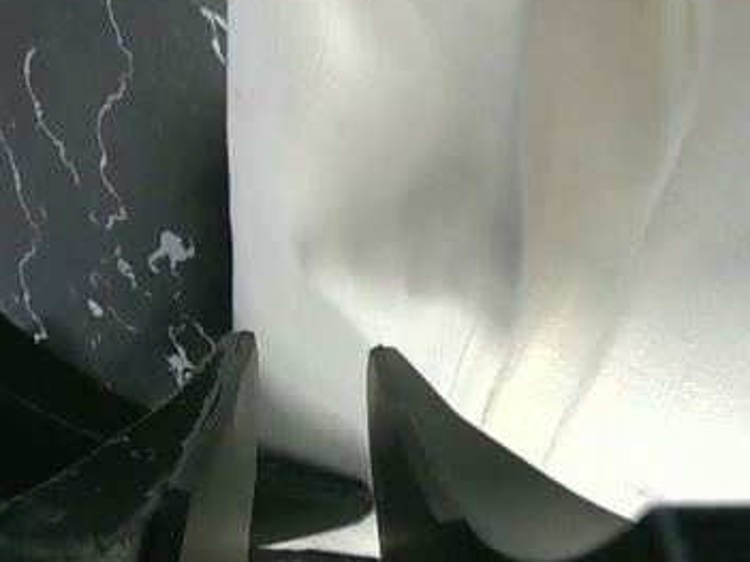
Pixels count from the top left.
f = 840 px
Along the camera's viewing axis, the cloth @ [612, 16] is 13 cm out.
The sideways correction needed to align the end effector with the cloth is 5 cm right.
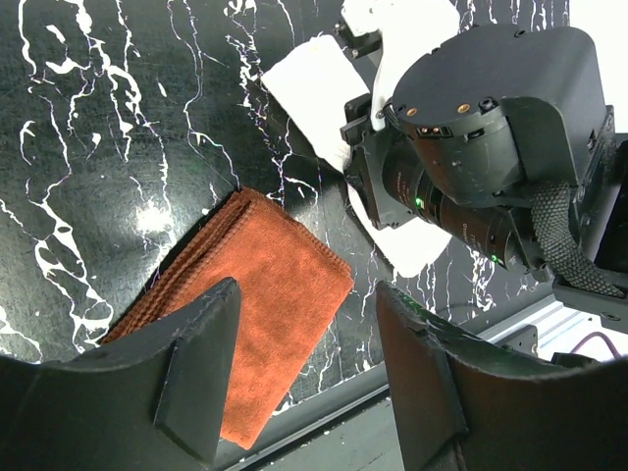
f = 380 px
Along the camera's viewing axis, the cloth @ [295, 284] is 33 cm out.
